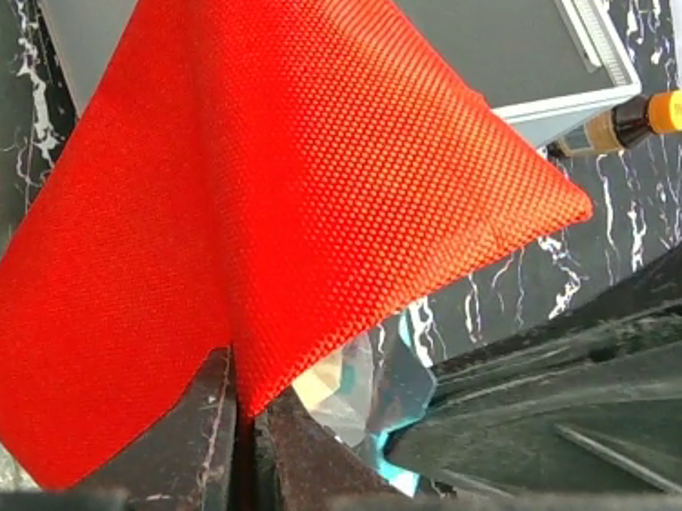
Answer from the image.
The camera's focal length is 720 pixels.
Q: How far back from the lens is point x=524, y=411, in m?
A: 0.154 meters.
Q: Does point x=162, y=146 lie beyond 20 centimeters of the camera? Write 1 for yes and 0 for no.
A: 0
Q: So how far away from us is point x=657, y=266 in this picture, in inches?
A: 6.9 inches.
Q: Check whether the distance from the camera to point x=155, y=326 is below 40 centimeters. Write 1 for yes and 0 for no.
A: 1
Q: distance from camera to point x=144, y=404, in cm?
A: 15.5 centimeters.
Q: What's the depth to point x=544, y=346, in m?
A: 0.164 meters.
